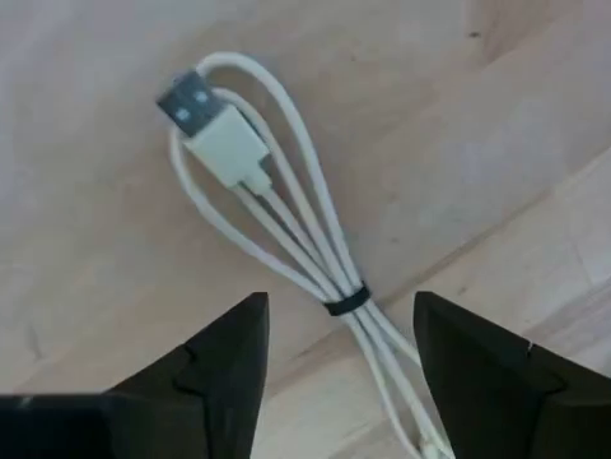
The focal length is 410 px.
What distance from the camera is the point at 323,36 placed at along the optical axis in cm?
10.7

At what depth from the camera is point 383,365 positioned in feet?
0.484

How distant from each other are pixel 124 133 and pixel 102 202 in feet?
0.067

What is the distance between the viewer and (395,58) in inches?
4.41

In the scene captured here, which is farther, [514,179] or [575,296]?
[575,296]

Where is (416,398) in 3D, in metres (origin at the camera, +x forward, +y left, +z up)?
(0.153, -0.041, -0.063)

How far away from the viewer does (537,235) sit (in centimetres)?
13.9

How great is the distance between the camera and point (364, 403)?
0.154 meters

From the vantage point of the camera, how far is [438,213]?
13.1cm

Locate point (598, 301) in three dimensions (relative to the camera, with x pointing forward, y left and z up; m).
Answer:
(0.154, -0.110, -0.027)

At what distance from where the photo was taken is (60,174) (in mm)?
109

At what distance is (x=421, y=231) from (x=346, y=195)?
2.8 cm

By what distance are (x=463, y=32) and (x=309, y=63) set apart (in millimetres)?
43

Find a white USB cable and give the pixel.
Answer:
[271,191]

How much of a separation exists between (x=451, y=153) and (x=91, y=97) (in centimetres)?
10.1

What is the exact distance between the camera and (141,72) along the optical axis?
104 mm

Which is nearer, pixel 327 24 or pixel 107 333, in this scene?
pixel 327 24

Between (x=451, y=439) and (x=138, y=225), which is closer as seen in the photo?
(x=451, y=439)
